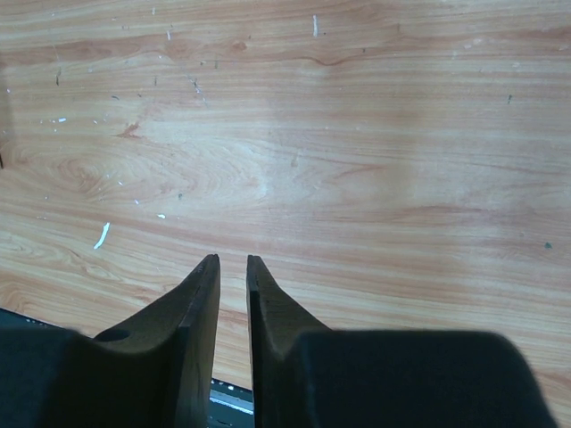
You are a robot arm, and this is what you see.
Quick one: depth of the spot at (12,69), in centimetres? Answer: 31.8
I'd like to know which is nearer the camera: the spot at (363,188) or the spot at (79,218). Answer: spot at (363,188)
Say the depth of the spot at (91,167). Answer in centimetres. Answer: 31.3
